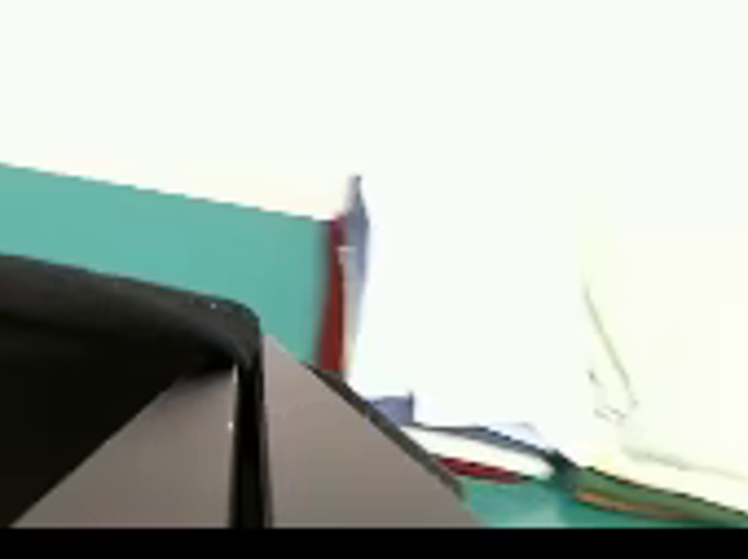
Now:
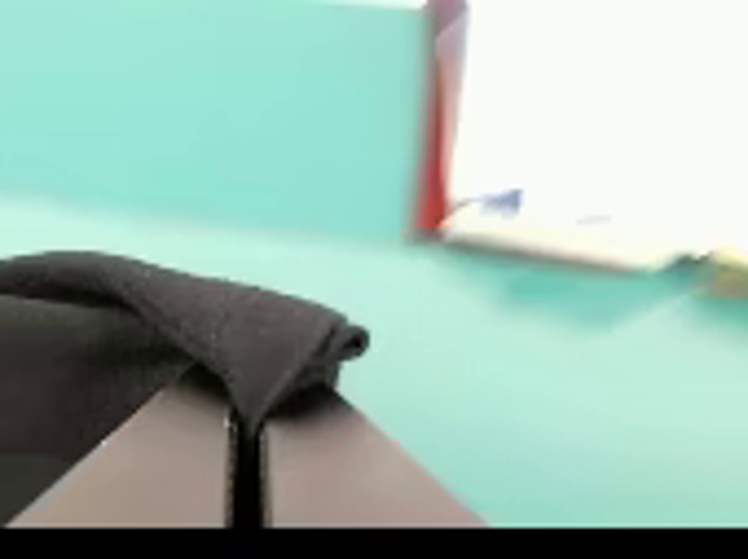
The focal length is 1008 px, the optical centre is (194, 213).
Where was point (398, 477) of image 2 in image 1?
on the gripper
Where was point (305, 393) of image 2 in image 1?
on the gripper
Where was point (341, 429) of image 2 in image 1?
on the gripper
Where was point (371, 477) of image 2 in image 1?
on the gripper
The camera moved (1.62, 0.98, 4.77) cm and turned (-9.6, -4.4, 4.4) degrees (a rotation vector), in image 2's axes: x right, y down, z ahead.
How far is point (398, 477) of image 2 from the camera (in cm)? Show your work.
In image 1: it moves with the camera, so can't triangulate
Depth by eye ≈ 11.2 cm
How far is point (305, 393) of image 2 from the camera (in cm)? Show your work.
In image 1: it moves with the camera, so can't triangulate
Depth by eye ≈ 13.7 cm
